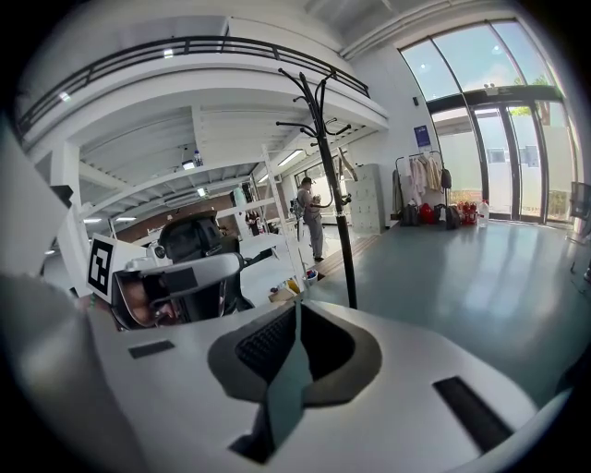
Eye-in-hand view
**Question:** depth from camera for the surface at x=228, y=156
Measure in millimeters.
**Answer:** 3146 mm.

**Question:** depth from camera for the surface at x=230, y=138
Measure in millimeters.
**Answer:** 2380 mm.

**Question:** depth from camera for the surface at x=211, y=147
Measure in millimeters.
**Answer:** 2420 mm.

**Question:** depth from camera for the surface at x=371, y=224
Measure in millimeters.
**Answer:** 3590 mm.

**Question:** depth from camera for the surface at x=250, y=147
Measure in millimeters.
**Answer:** 3098 mm.

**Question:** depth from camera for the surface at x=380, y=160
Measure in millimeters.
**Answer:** 3101 mm.

